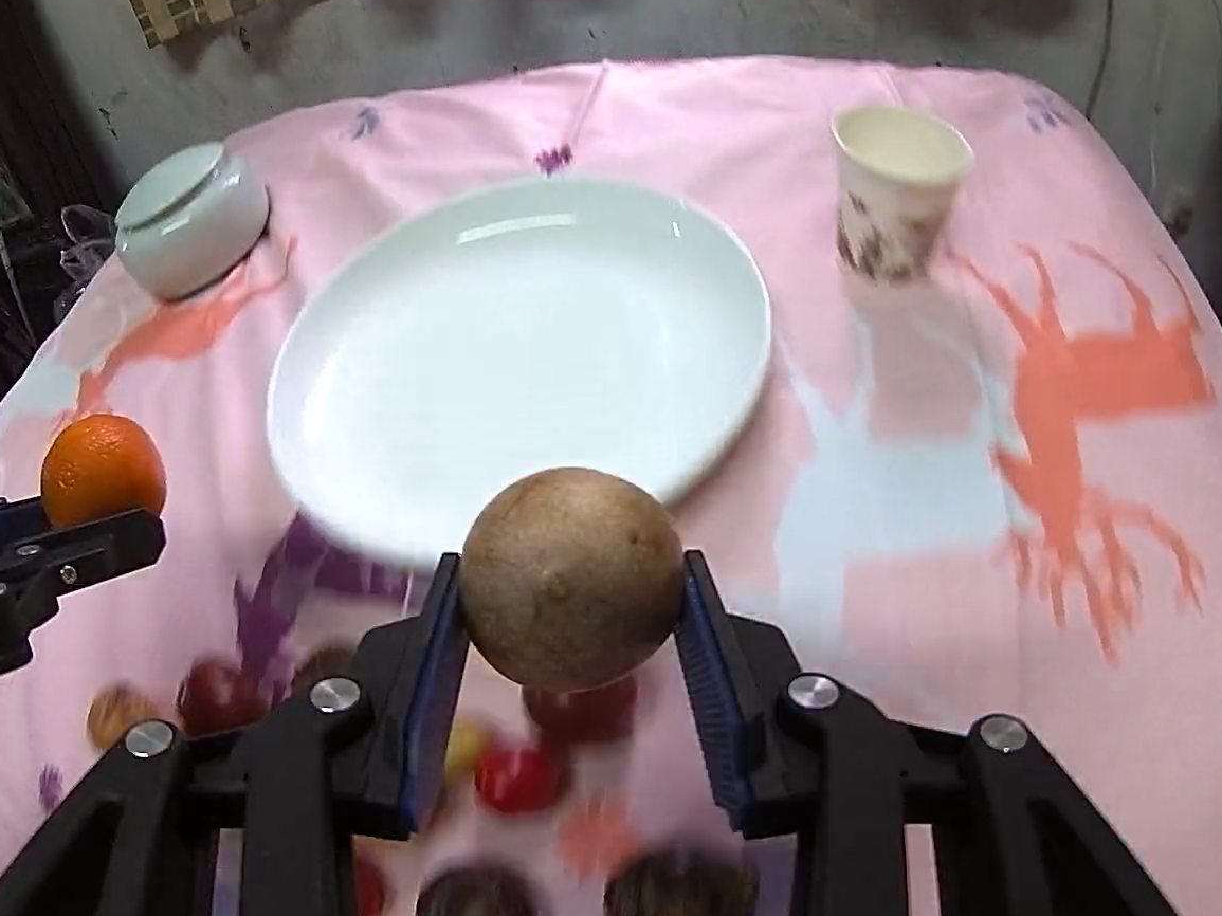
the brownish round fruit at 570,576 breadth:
1.5 in
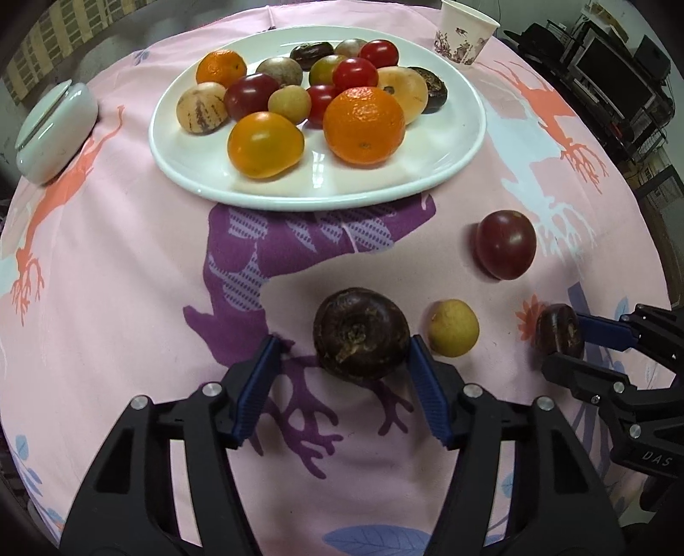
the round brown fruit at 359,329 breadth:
1.6 in
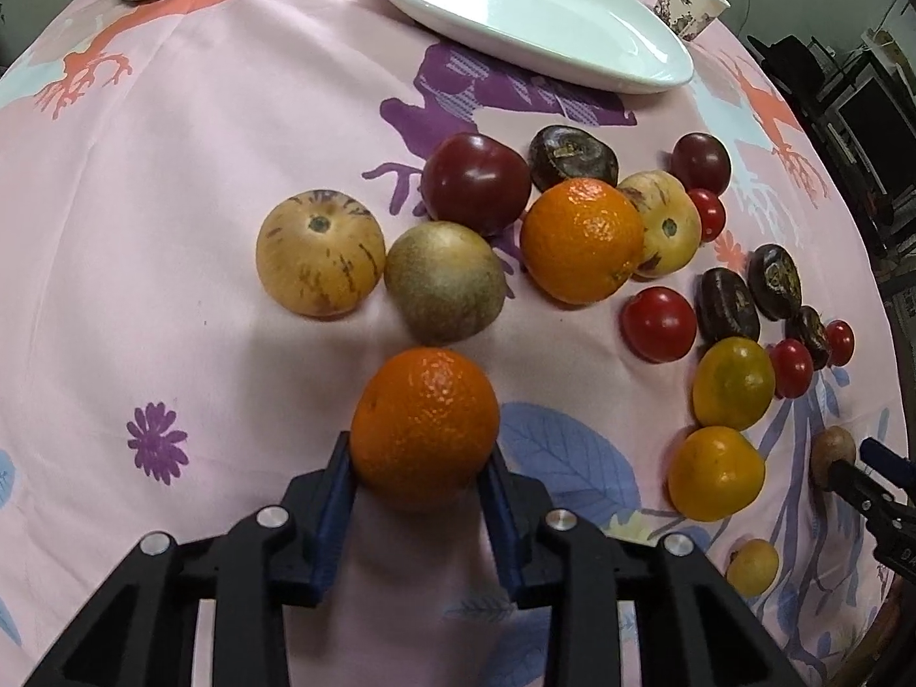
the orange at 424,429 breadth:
1.4 in
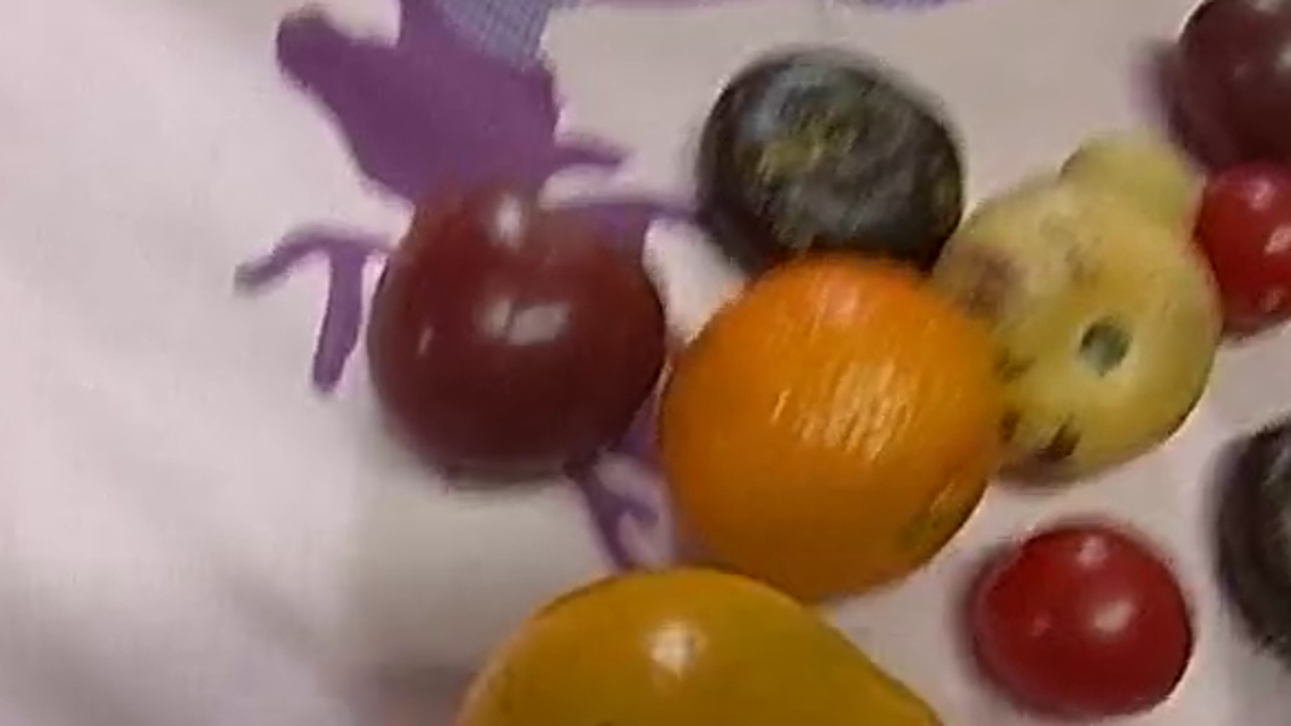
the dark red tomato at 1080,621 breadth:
1.3 in
